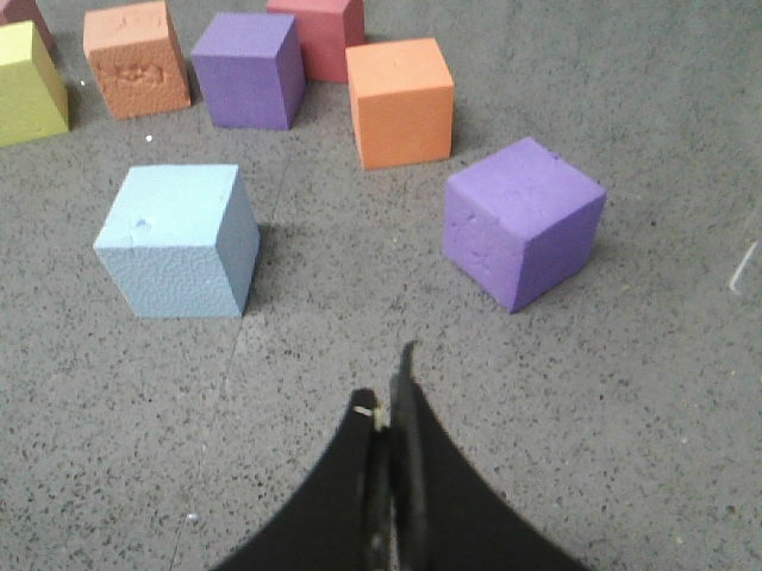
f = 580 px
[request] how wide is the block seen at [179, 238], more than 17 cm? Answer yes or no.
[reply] No.
